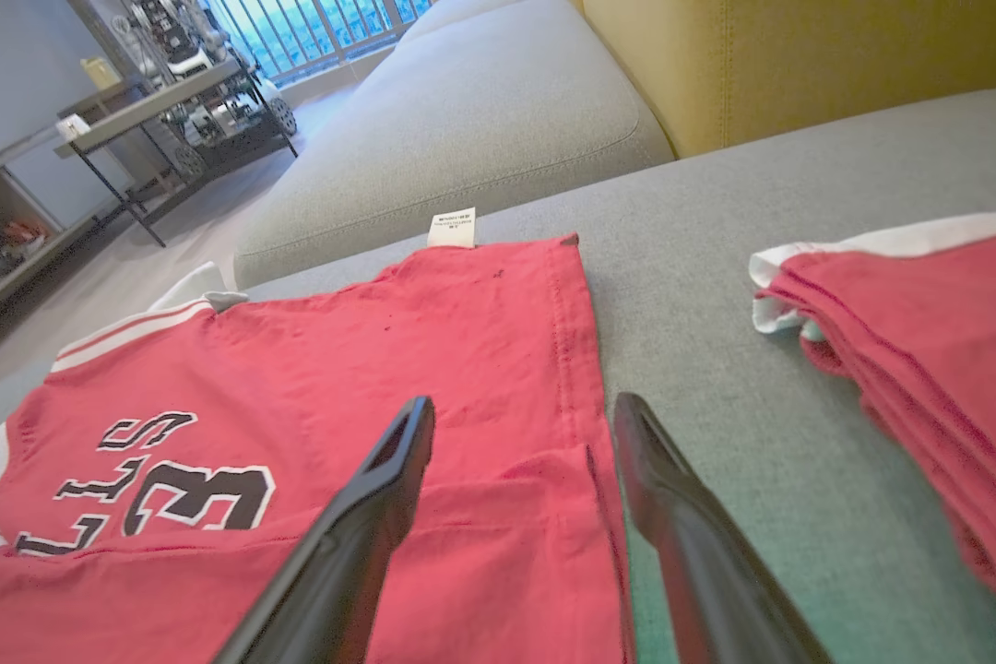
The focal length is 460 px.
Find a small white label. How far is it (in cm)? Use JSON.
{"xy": [451, 227], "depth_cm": 25.8}
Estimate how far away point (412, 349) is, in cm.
21.7
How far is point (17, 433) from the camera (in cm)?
27.6
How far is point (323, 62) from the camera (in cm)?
324.7
